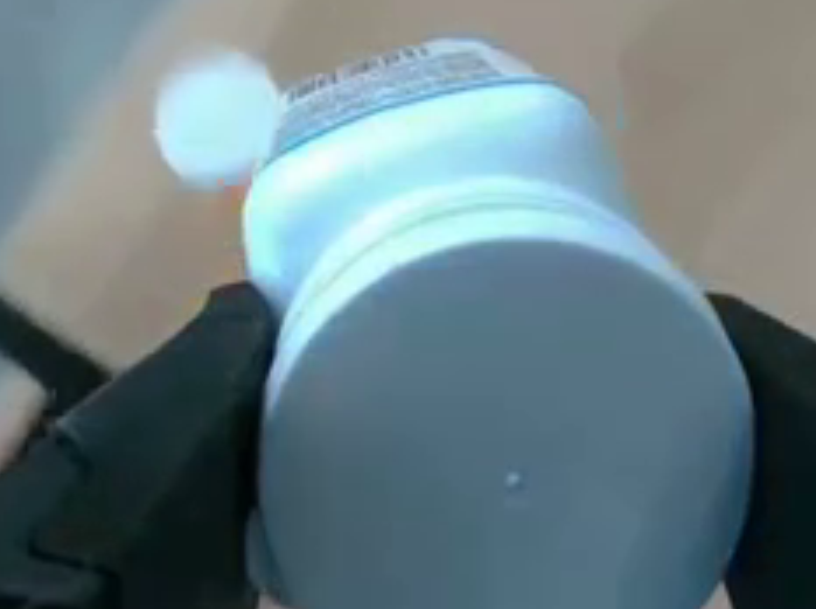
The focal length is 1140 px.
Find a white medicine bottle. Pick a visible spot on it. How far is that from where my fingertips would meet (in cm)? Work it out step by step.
Where the fingertips would meet: pixel (505, 351), depth ≈ 11.0 cm
White medicine bottle: pixel (478, 386), depth ≈ 8.5 cm
Ahead = object depth - fingertip depth = 8.5 - 11.0 = -2.5 cm
Right of the fingertips ≈ -0.4 cm
Down from the fingertips ≈ -0.2 cm
Total distance = sqrt(ahead^2 + right^2 + down^2) = sqrt((-2.5)^2 + (-0.4)^2 + (-0.2)^2) = 2.5 cm
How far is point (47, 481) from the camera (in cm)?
6.8
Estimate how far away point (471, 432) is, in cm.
8.5
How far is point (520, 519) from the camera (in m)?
0.087
